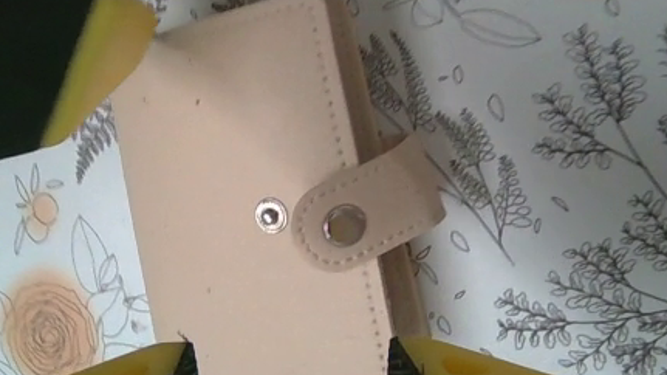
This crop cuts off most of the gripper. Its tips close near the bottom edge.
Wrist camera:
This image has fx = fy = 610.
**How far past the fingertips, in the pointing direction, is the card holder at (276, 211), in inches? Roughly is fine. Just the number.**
2

